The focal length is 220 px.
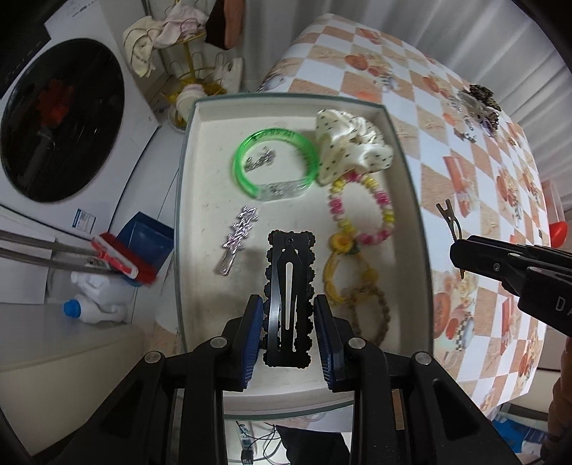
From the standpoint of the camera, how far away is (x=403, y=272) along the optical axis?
0.196 metres

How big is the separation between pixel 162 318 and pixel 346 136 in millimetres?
233

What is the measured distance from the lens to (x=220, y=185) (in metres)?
0.195

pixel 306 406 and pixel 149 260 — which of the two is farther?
pixel 149 260

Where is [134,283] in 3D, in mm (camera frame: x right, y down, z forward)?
(-503, 127, 587)

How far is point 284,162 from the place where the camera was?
20.3 cm

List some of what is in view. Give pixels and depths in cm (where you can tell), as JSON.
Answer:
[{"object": "silver rhinestone clip", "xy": [238, 236], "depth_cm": 18.4}, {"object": "green bangle", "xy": [275, 165]}, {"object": "black snap clip", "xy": [289, 297], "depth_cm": 12.2}, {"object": "pink-and-yellow beaded bracelet", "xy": [361, 211]}, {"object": "cream polka-dot scrunchie", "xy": [352, 143]}, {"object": "white tray", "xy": [186, 215], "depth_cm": 17.1}]

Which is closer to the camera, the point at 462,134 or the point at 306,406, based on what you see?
the point at 306,406

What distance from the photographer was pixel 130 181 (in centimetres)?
74.4

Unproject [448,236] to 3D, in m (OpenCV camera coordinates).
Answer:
(0.194, -0.009, 0.218)

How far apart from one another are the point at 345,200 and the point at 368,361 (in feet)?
0.532

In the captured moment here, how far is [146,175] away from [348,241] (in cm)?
91.2

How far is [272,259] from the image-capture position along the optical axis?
12.6cm

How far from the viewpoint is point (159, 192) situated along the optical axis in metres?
0.759

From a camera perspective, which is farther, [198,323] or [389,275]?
[389,275]

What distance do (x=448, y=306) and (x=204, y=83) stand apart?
1.121m

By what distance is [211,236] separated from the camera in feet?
0.607

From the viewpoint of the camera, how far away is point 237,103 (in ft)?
0.619
